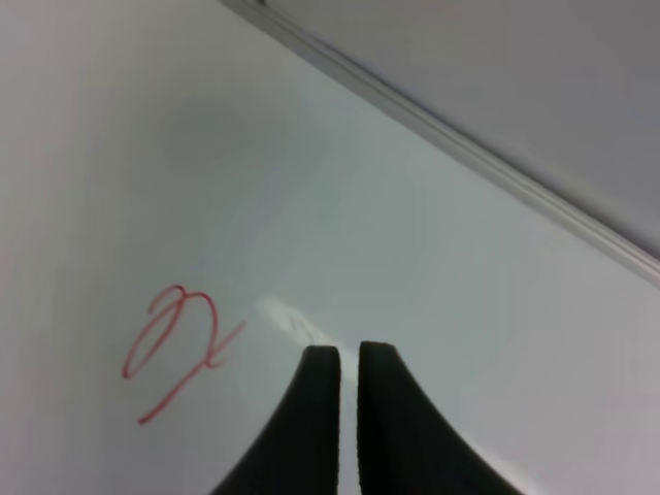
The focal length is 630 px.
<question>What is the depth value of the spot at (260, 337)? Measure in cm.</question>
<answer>about 39.8 centimetres</answer>
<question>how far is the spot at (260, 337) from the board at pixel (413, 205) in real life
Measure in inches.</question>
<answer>about 5.4 inches</answer>
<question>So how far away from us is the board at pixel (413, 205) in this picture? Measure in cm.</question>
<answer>about 43.5 centimetres</answer>
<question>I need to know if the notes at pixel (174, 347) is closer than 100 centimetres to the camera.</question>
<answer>yes</answer>
